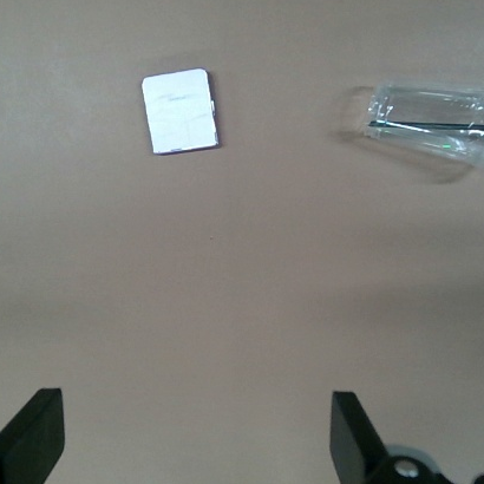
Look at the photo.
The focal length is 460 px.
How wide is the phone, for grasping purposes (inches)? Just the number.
3.1
